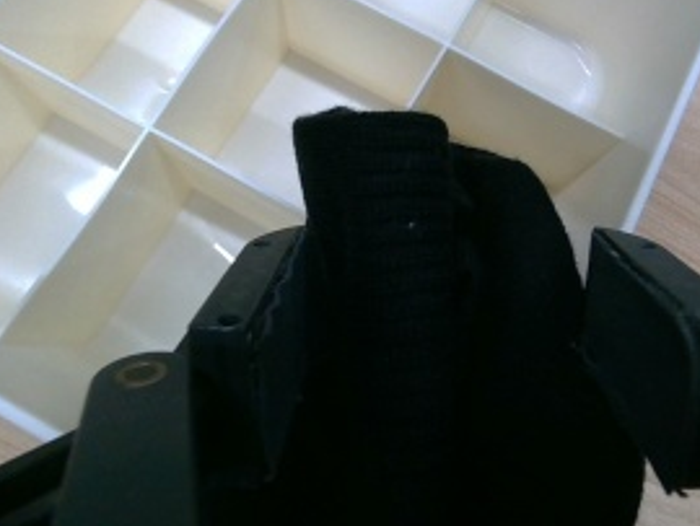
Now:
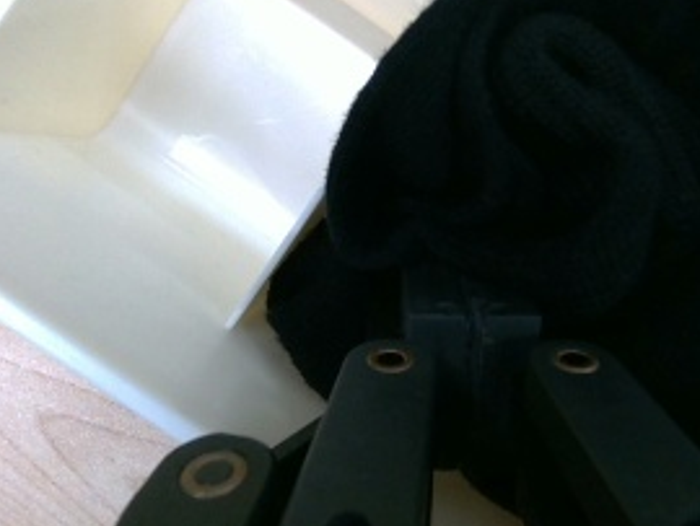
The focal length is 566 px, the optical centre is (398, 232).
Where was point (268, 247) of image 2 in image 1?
hidden
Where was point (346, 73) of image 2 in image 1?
hidden
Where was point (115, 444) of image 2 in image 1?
out of view
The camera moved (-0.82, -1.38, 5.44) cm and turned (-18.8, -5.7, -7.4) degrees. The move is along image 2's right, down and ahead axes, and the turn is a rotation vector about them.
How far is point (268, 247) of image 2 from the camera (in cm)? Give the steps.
Match in image 1: hidden, so can't triangulate
Depth ≈ 13.8 cm
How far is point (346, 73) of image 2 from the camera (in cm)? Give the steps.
Match in image 1: hidden, so can't triangulate
Depth ≈ 13.5 cm
